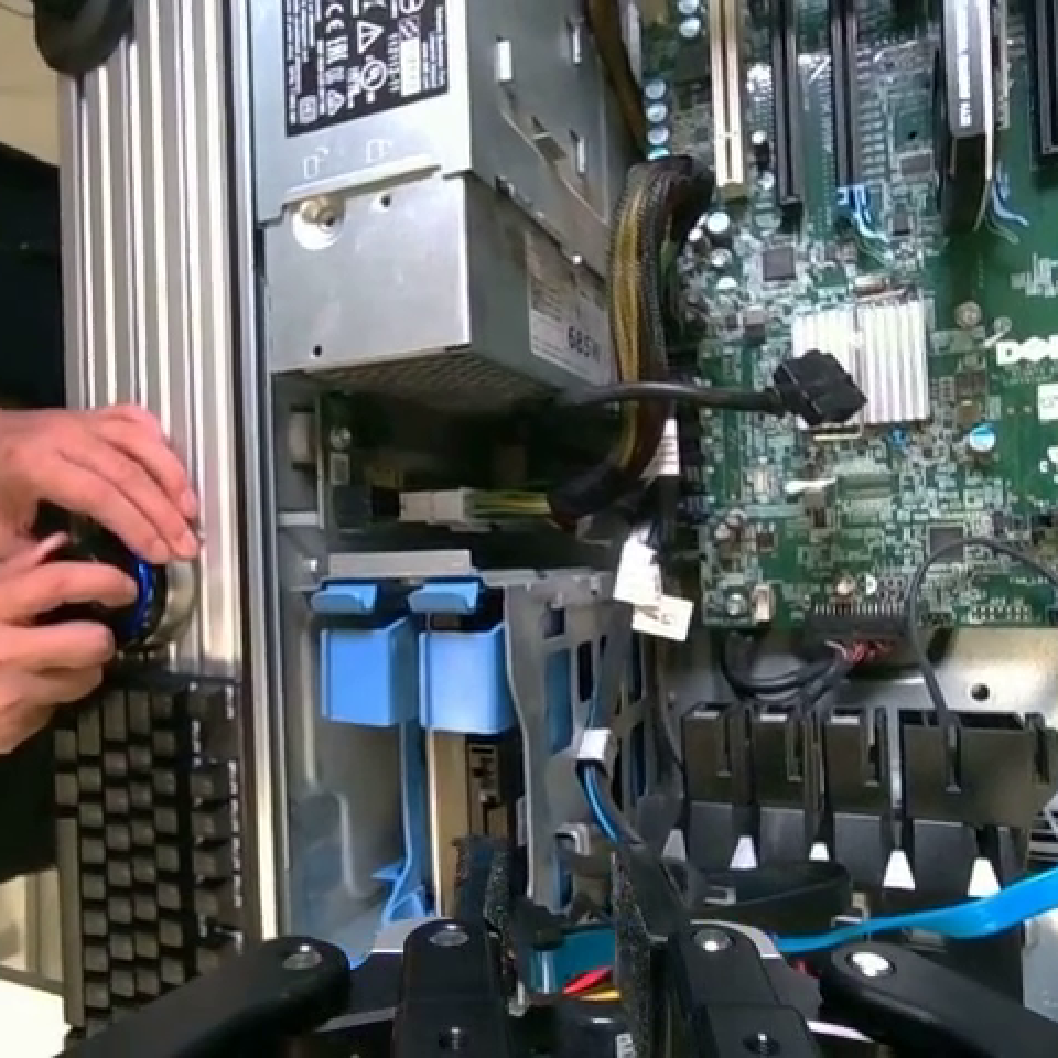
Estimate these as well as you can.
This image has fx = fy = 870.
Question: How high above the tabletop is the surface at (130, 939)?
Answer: Its height is 3.5 cm.

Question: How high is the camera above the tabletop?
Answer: It's 35.8 cm up.

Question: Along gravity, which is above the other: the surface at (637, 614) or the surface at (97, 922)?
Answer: The surface at (637, 614) is higher.

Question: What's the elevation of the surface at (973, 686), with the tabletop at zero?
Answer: It's 0.0 cm up.

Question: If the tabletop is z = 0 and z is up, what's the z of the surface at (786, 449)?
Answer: Its height is 1.7 cm.

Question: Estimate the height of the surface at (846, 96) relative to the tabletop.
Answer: It's 2.3 cm up.

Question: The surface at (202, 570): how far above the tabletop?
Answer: It's 0.0 cm up.

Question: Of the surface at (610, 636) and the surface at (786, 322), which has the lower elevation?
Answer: It's the surface at (786, 322).

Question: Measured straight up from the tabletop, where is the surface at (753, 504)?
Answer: It's 1.7 cm up.

